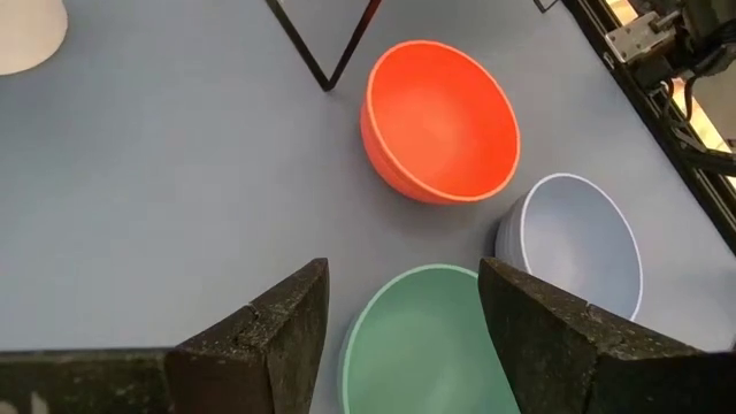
the green bowl @ (426, 344) L-R distance from jaws: Right by 34 millimetres.
the green bowl @ (426, 344) ahead of fingertips along the gripper's pointing direction: 155 millimetres.
Hand cam up/down from the gripper axis for the green bowl @ (426, 344): Down.
